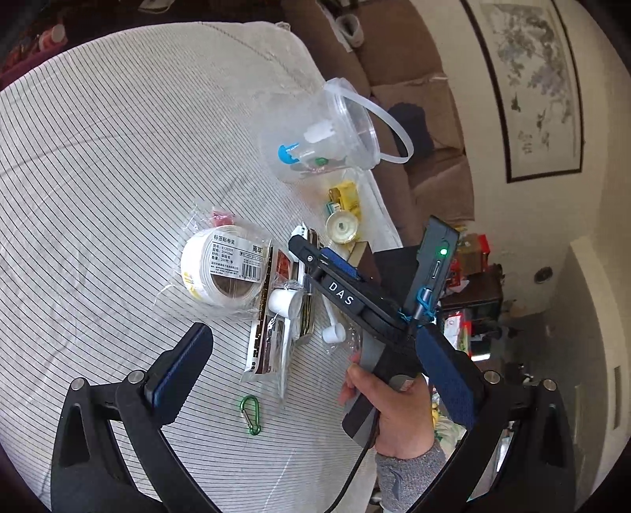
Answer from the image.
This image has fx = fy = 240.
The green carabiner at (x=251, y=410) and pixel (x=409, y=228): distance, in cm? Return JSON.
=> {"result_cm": 127.2}
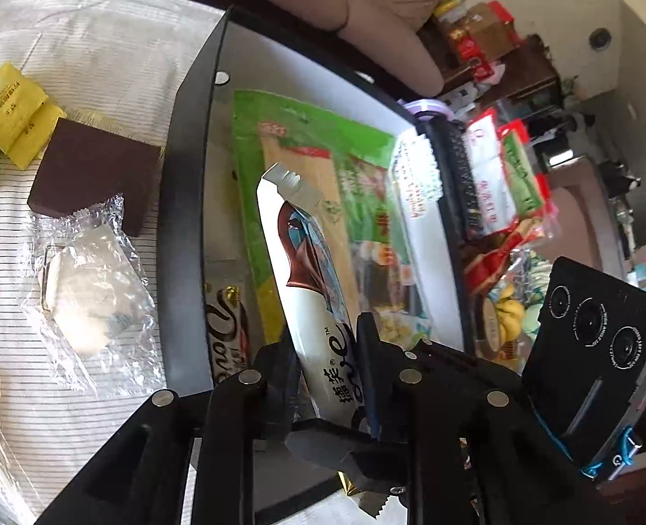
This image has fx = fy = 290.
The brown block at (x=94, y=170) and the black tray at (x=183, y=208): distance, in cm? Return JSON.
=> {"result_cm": 10.1}
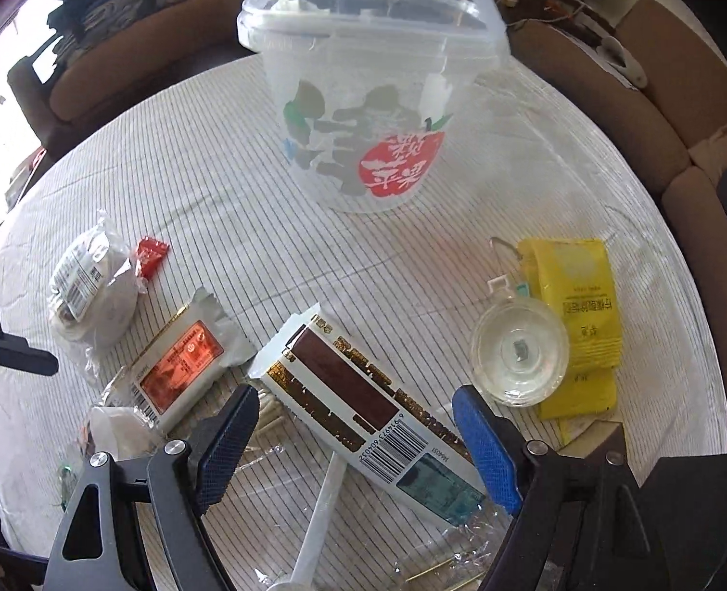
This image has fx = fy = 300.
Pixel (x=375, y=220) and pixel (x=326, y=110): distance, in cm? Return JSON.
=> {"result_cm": 7.3}
